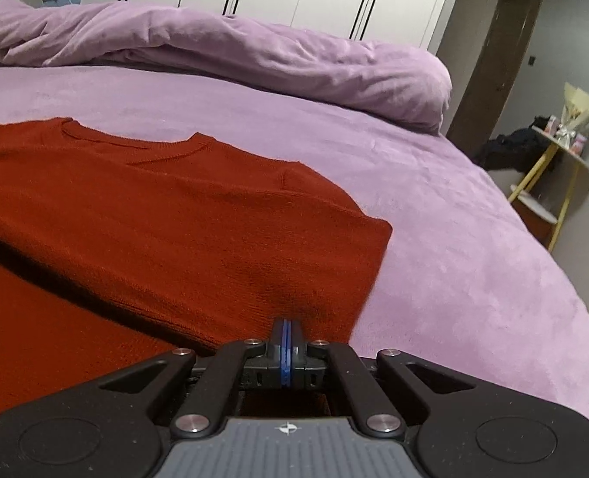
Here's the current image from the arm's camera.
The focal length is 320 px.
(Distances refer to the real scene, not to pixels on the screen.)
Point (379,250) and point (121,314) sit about 164mm from each other.
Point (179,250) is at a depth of 170mm.
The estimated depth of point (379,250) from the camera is 216mm.
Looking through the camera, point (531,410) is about 49mm away.
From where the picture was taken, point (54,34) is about 549mm away.
